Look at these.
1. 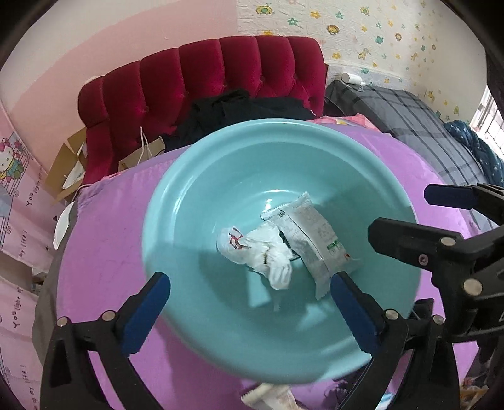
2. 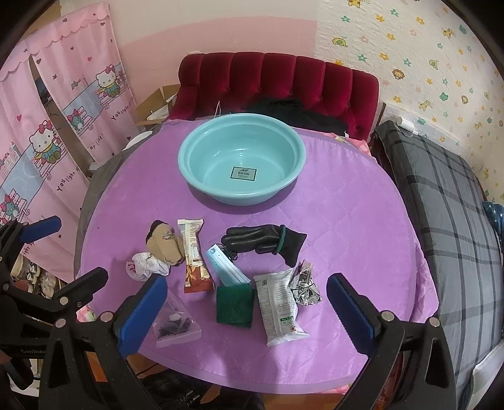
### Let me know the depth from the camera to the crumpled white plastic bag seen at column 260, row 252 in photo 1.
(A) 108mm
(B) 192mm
(B) 192mm

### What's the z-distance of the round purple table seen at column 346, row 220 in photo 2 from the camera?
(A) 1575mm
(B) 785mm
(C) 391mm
(C) 391mm

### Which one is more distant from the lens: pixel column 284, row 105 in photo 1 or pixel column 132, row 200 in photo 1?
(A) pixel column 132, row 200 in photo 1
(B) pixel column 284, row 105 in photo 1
(B) pixel column 284, row 105 in photo 1

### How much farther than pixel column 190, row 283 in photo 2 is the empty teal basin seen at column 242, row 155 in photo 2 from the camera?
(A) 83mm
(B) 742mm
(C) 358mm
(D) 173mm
(D) 173mm

